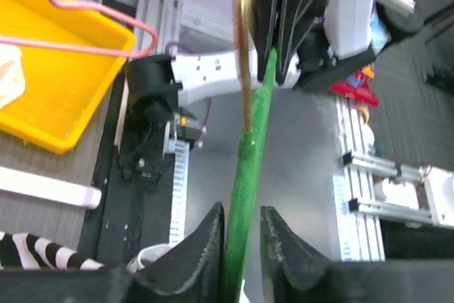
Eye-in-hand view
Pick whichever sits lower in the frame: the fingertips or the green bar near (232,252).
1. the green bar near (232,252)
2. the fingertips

1.

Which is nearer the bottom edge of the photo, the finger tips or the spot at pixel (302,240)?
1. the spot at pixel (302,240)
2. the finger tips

1.

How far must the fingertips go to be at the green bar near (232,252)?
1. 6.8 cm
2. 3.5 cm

2.

